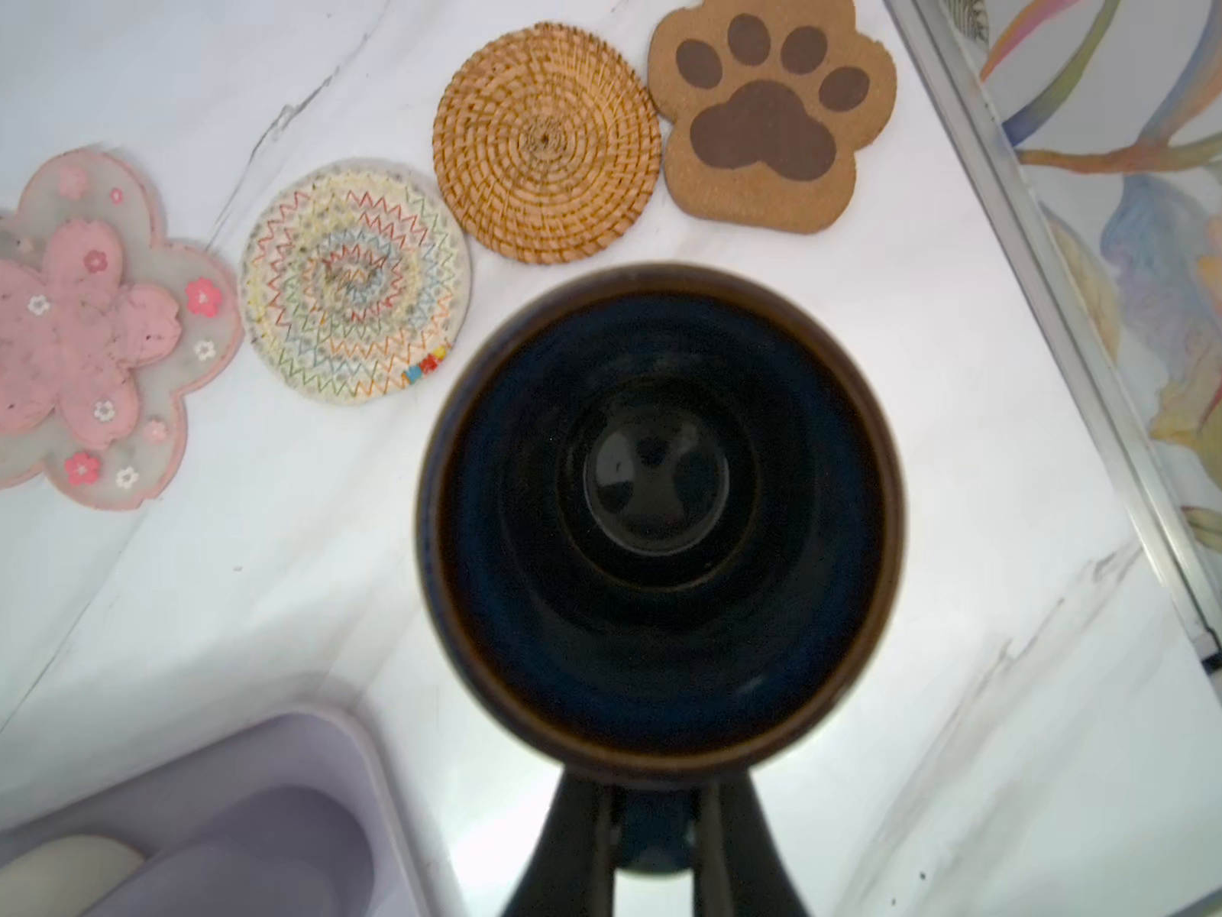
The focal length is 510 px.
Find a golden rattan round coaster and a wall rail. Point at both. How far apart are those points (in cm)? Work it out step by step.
Golden rattan round coaster: pixel (547, 144), depth ≈ 24.2 cm
Wall rail: pixel (1043, 277), depth ≈ 29.6 cm
Difference in the image plane ≈ 28.0 cm
Depth difference = 29.6 − 24.2 = 5.4 cm
Straight-line distance = √(difference in the image plane² + depth difference²) = √(28.0² + 5.4²) = 28.5 cm
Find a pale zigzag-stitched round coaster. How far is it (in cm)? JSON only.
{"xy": [352, 282], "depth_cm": 23.7}
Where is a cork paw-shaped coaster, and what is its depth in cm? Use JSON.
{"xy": [774, 111], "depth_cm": 24.0}
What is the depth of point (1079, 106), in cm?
25.6
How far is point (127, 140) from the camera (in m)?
0.244
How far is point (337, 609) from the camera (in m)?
0.233
